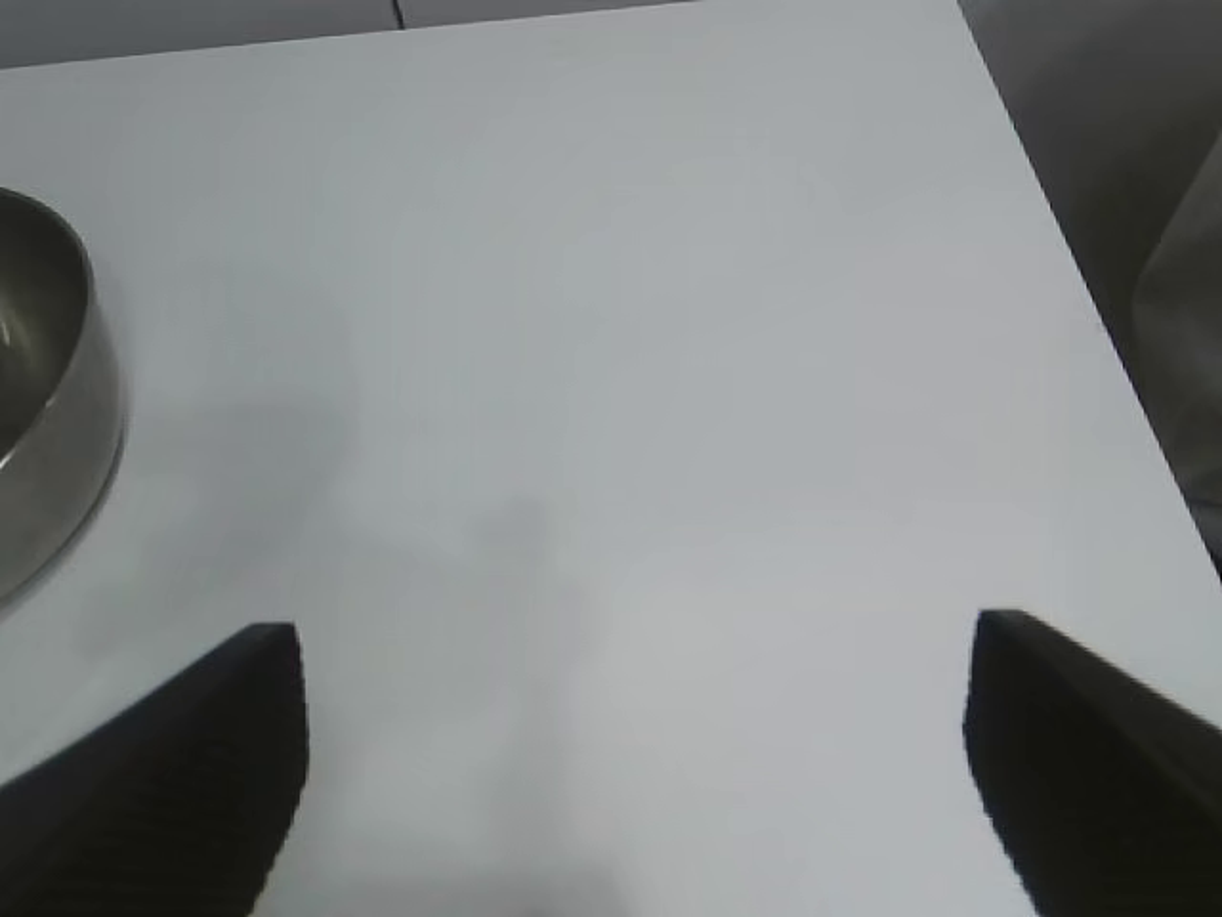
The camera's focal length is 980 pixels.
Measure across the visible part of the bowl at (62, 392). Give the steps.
True size ≈ 13.3 cm
Opposite edges: (62, 220), (62, 549)
Apparent size = 549 - 220 = 329 px
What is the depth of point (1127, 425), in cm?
39.7
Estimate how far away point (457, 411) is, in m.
0.41
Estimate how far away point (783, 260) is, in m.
0.46
